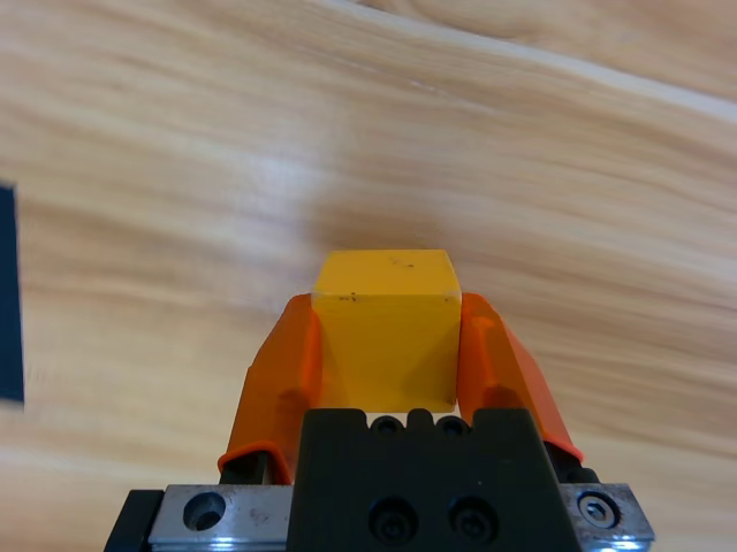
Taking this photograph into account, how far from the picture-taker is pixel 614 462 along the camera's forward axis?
9.12 inches

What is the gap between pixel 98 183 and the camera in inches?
6.58

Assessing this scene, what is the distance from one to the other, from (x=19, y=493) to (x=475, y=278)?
9.58 inches

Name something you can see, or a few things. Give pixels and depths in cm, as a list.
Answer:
- yellow cube (386,328): 12.7 cm

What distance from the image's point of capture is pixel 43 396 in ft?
0.658

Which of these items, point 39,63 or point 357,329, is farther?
point 39,63

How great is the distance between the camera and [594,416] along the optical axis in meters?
0.220

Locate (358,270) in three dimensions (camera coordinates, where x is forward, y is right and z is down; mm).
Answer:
(140, -3, -5)

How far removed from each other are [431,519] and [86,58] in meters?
0.175

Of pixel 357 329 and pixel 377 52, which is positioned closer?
pixel 357 329

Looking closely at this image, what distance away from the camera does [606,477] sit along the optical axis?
23.5cm

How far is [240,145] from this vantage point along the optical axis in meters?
0.164

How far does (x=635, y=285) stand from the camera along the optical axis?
0.193m

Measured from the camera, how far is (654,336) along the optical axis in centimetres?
20.4

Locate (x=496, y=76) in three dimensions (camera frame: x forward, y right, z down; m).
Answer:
(0.159, 0.046, -0.074)

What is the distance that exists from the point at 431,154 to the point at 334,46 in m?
0.050

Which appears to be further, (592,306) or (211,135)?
(592,306)

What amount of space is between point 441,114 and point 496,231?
51mm
